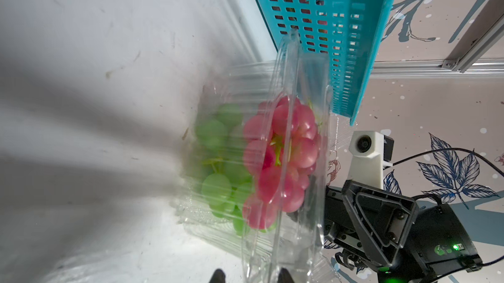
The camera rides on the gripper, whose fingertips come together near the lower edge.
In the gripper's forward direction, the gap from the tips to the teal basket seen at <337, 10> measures 13.0 centimetres.
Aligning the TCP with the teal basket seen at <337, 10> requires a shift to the right.
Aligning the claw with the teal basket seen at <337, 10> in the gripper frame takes 6.7 centimetres right and 11.1 centimetres up.
